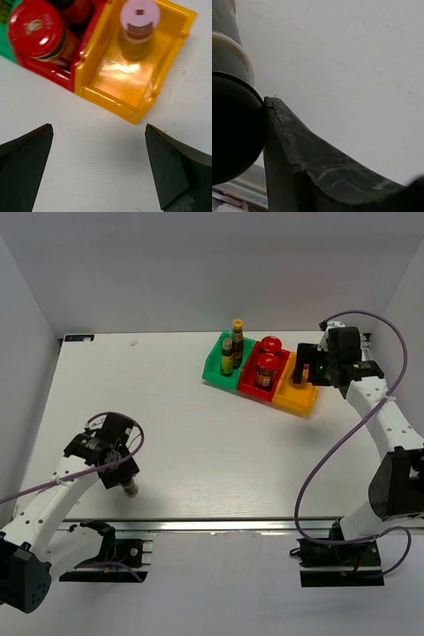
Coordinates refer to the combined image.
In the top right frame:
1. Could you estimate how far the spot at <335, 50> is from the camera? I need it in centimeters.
24.6 centimeters
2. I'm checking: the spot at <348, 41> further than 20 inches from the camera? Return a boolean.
False
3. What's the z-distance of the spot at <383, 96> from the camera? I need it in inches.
10.8 inches
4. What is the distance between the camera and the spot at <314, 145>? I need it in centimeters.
10.1 centimeters
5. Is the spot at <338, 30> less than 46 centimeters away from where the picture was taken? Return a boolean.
True
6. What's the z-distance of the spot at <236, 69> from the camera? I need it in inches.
5.3 inches
